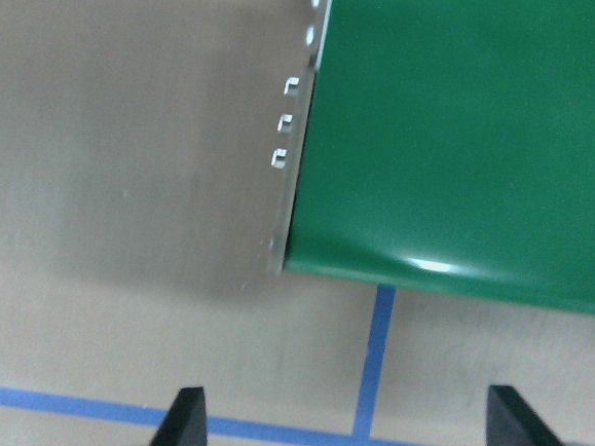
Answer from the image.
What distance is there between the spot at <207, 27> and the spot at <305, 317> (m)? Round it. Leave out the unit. 0.16
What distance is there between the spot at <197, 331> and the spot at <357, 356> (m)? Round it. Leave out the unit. 0.09
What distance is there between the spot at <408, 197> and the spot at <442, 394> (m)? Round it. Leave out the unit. 0.14
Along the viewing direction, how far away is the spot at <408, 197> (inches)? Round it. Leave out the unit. 7
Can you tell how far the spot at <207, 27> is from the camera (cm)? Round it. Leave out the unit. 24
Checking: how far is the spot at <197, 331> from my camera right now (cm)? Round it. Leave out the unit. 25
